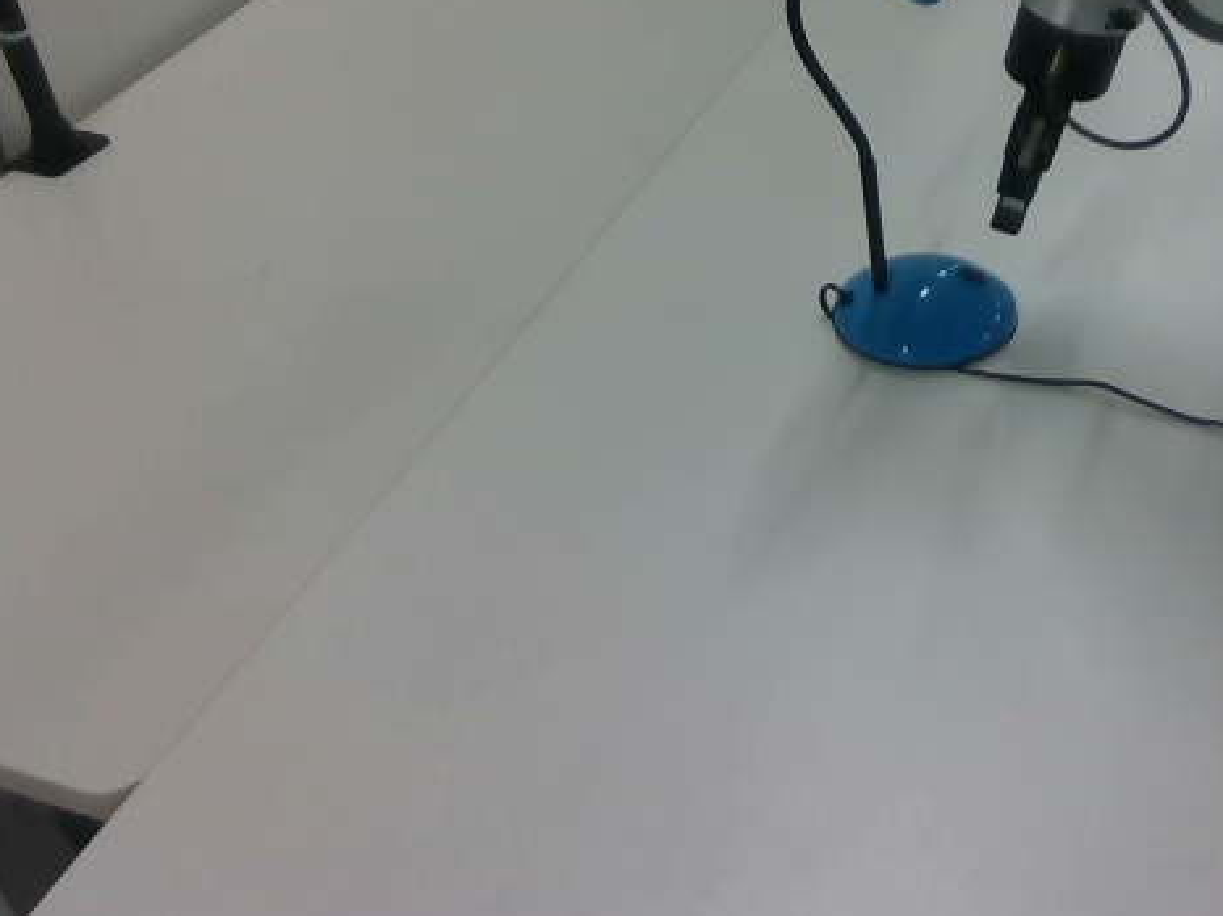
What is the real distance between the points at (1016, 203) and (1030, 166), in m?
0.077
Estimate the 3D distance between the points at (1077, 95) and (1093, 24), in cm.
5.6
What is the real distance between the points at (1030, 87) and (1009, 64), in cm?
2.4
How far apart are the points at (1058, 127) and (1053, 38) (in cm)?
7.4
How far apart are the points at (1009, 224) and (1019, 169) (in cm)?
8.7
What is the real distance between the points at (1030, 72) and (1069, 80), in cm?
2.7
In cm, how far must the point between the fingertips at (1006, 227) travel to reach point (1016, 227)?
1.2
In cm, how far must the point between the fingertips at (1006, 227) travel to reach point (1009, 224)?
1.7
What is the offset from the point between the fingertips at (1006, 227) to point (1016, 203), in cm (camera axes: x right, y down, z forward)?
0.4, -1.5, -2.7
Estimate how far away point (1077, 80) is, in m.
1.050
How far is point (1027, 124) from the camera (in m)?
1.069
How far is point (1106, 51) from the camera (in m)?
1.042
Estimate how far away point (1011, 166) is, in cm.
106.8
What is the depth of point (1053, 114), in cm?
106.5
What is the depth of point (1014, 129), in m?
1.101
